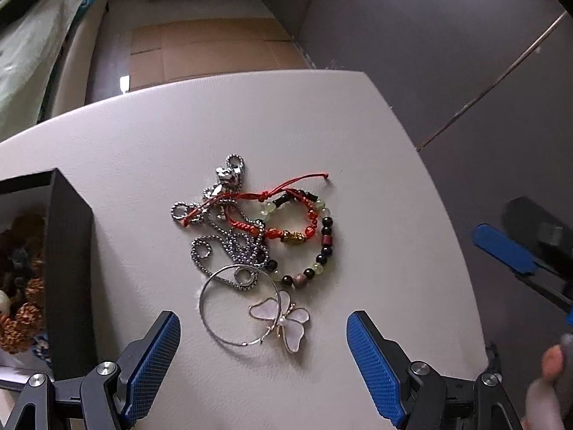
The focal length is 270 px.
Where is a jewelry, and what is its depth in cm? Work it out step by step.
Position in the image: (239, 267)
Endpoints: (235, 264), (243, 346)
Size in pixels = √((243 − 235)² + (346 − 264)²) = 82 px
Actual size ≈ 5.3 cm
Distance from the camera = focal length × actual size ÷ size in pixels = 270 × 5.3 ÷ 82 = 17.5 cm
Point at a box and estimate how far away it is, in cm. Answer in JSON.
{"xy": [176, 51], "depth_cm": 77.6}
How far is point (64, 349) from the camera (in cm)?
9.5
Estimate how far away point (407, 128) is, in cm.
57.5
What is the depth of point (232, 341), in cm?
15.5
